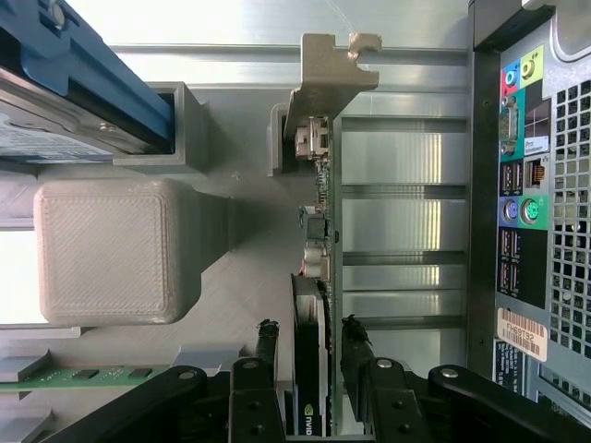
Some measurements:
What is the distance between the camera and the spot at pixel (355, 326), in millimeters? The depth is 151 mm.
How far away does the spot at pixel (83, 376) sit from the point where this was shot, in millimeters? It's 193 mm away.
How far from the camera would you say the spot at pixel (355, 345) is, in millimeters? The camera is 134 mm from the spot at pixel (355, 345).
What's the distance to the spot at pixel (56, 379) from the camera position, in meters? The depth is 0.191 m.
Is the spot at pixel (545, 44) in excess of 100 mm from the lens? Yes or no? yes
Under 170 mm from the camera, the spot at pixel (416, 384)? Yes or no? yes
